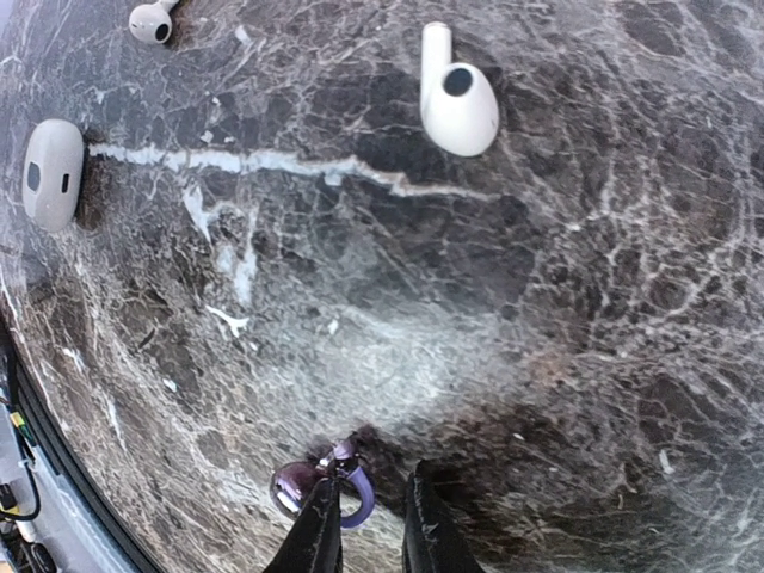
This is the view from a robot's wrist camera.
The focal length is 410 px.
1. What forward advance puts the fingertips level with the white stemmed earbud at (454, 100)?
About 0.9 centimeters along the axis.
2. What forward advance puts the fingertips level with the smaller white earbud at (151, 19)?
About 7.7 centimeters along the axis.
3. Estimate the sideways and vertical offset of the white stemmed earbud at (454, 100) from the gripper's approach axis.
The gripper should go 1.4 centimeters to the right and 8.8 centimeters up.
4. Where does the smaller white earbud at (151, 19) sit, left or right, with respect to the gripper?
Should be left.
